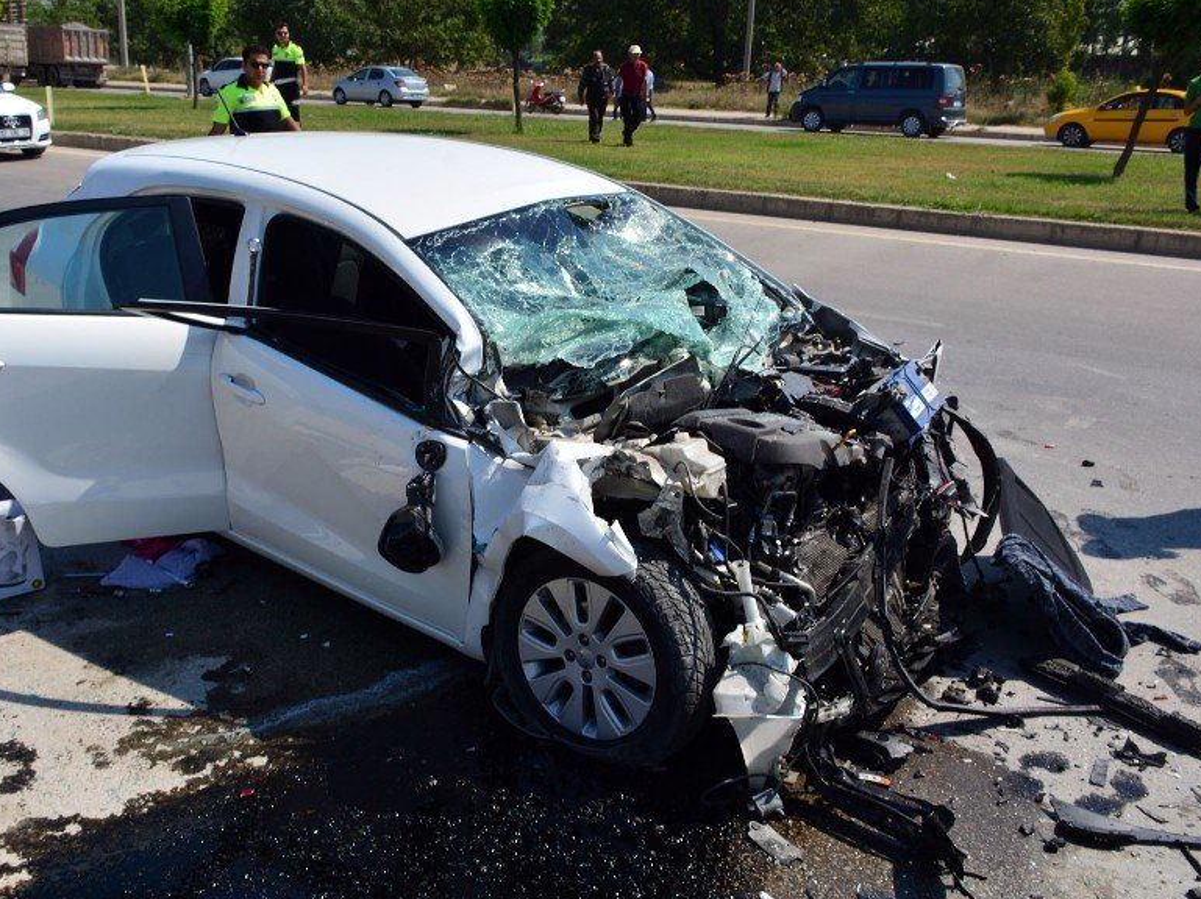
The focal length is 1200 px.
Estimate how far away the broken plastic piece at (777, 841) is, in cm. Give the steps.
Endpoints: (749, 823), (799, 861)
True size ≈ 17.4 cm
Size in the image = sqrt((799 - 749)^2 + (861 - 823)^2) = 63 px
Distance from the camera = focal length * true size / size in the image = 1200 * 17.4 / 63 = 331.4 cm
